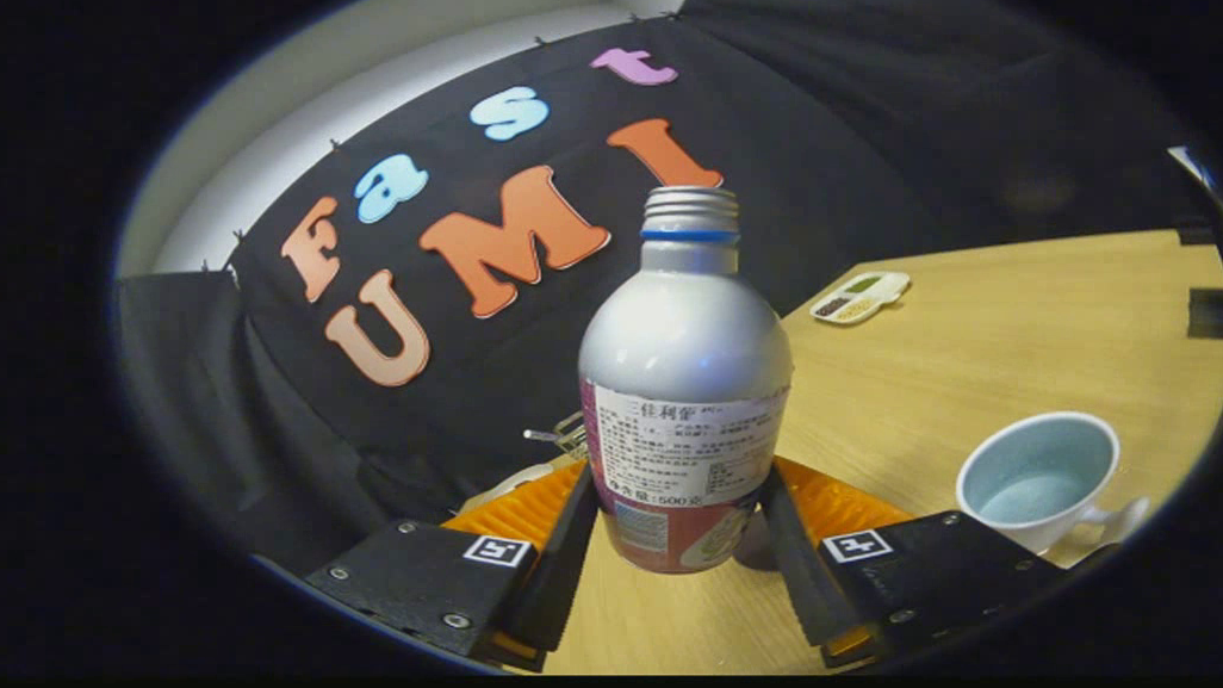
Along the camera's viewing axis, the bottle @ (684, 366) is 9.0 centimeters out.
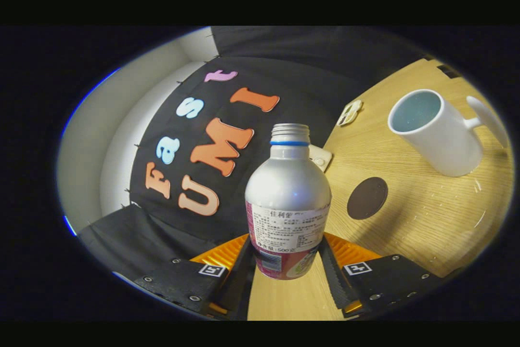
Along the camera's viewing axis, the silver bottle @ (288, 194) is 9.1 centimeters out.
